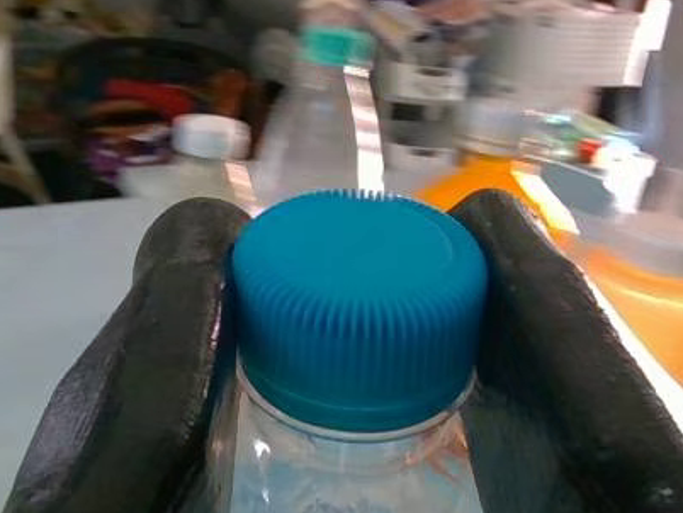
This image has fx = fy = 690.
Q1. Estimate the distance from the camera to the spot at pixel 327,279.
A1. 3.0 in

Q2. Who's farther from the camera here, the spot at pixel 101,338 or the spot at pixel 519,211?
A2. The spot at pixel 519,211

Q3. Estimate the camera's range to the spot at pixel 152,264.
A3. 3.0 in

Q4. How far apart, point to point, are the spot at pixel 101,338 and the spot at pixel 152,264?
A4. 0.5 in

